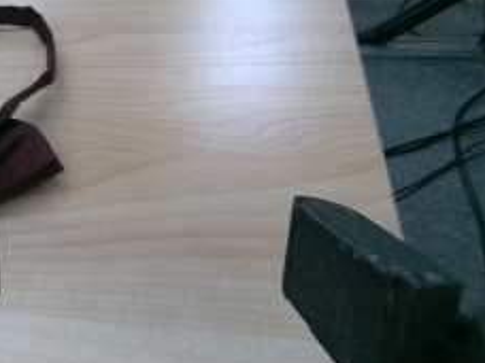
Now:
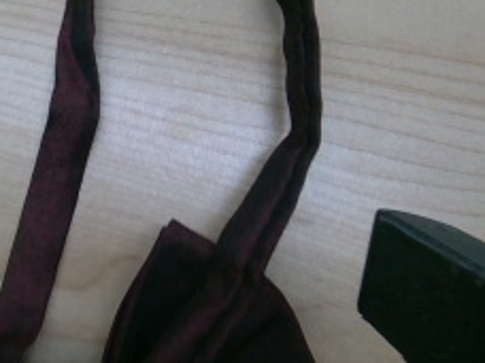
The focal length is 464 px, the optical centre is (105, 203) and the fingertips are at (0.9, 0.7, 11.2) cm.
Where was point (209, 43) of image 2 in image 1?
[16, 65]
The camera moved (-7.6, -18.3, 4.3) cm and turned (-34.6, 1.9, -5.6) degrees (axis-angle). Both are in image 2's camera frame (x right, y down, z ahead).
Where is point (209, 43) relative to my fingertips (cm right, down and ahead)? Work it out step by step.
Match in image 1: (16, 65)
Lens distortion: small
Without the rotation = (16, 65) rotated by (34.6, -1.9, 5.6) degrees = (-13, -394)
Shift in y = -394 − 43 = -437 px
Pixels from centre = -394 − 203 = -597 px
Depth = (focal length × move down − pixels from centre × move ahead) ÷ shift = (464 × (-18.3) − (-597) × 4.3) ÷ (-437) = (-8491.2 − (-2567.1)) ÷ (-437) = -5924.1 ÷ (-437) = 13.6 cm
Right of the camera = (x − centre x) × depth ÷ focal length = (209 − 105) × 13.6 ÷ 464 = 3.0 cm
Down from the camera = (y − centre y) × depth ÷ focal length = (43 − 203) × 13.6 ÷ 464 = -4.7 cm
From the fingertips = (right, down, depth) − fingertips = (3.0, -4.7, 13.6) − (0.9, 0.7, 11.2) = (2.1, -5.4, 2.4) cm
Would the fingertips close on that exact spot? no
